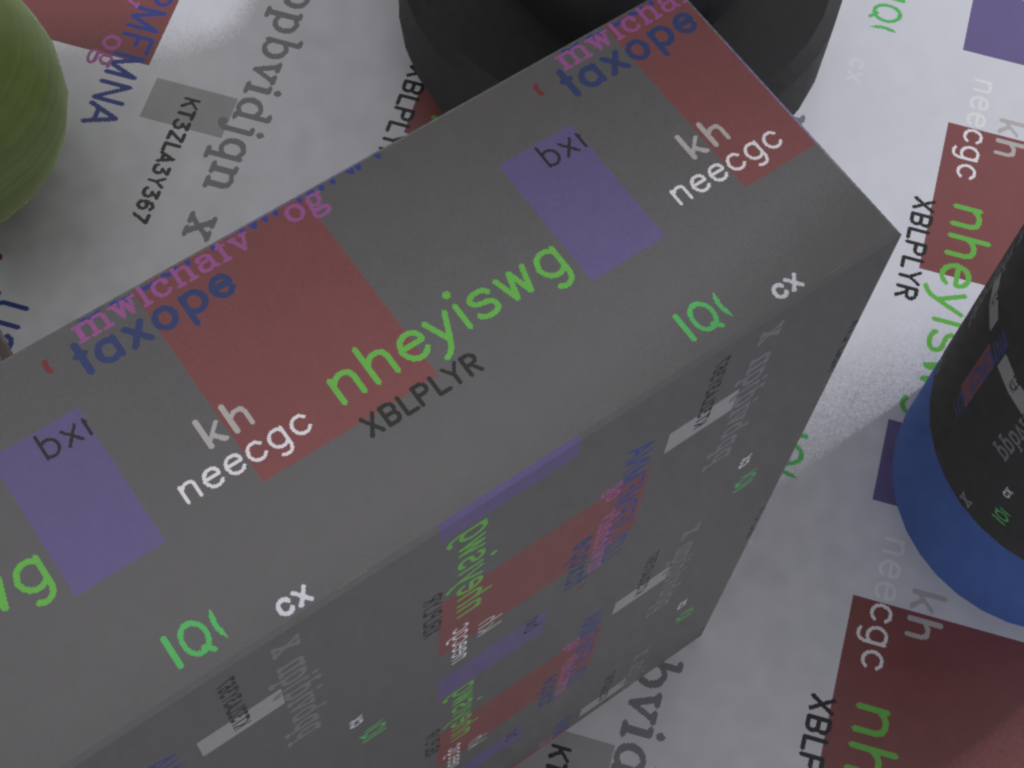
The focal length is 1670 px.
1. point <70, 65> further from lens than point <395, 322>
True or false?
True.
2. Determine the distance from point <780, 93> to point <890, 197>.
Estimated: 53 millimetres.
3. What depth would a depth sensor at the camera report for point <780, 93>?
Close to 500 millimetres.
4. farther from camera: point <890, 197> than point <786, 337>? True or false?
True.
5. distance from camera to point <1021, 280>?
Somewhere near 376 millimetres.
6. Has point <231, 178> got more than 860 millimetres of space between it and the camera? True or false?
False.
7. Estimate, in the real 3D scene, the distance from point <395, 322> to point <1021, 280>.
Looks like 183 millimetres.
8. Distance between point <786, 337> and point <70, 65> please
approx 333 millimetres
